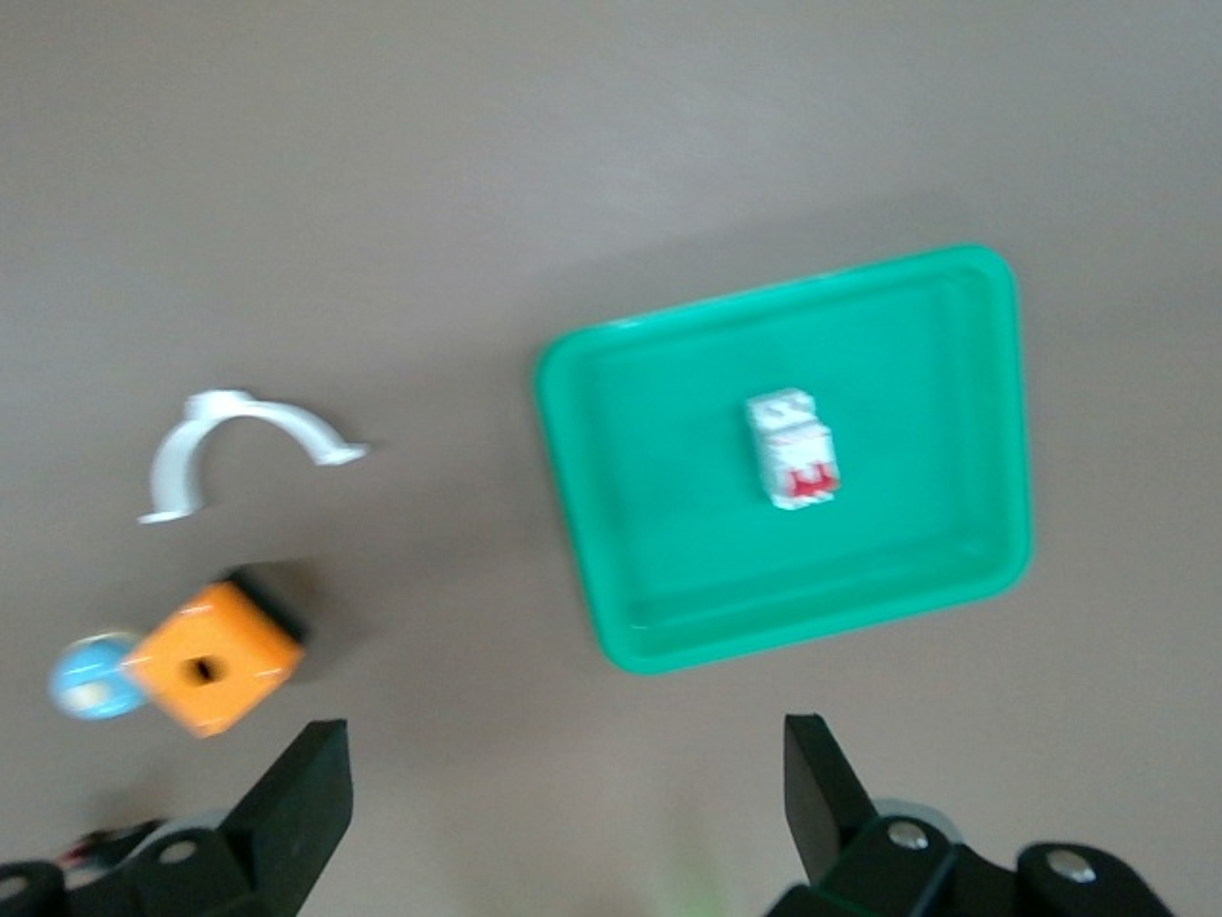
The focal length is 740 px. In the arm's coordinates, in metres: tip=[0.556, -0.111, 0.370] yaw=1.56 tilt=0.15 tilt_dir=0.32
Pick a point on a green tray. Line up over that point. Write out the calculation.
Green tray: at (573, 402)
Spot straight below the gripper: (568, 415)
Offset right in the image: about 0.003 m
Offset up in the image: about 0.008 m
Image right, in the arm's axes = (cos(yaw), sin(yaw)) = (cos(1.56), sin(1.56)) = (0.011, 1.000)
Image up, in the arm's axes = (-sin(yaw), cos(yaw)) = (-1.000, 0.011)
Move = offset right * image right + offset up * image up = 0.003 * (0.011, 1.000) + 0.008 * (-1.000, 0.011) = (-0.008, 0.003) m
Goal = tip + move = (0.556, -0.111) + (-0.008, 0.003) = (0.548, -0.108) m
Distance to move = sqrt((-0.008)^2 + 0.003^2) = 0.009 m
Lined up already (within 0.02 m)? 0.009 < 0.02, so yes
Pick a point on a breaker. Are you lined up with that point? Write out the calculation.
Breaker: at (793, 449)
Spot straight below the gripper: (568, 415)
Offset right in the image: about 0.145 m
Offset up in the image: about -0.017 m
Image right, in the arm's axes = (cos(yaw), sin(yaw)) = (cos(1.56), sin(1.56)) = (0.011, 1.000)
Image up, in the arm's axes = (-sin(yaw), cos(yaw)) = (-1.000, 0.011)
Move = offset right * image right + offset up * image up = 0.145 * (0.011, 1.000) + (-0.017) * (-1.000, 0.011) = (0.019, 0.145) m
Goal = tip + move = (0.556, -0.111) + (0.019, 0.145) = (0.575, 0.034) m
Distance to move = sqrt(0.019^2 + 0.145^2) = 0.146 m
Lined up (within 0.02 m)? 0.146 >= 0.02, so no
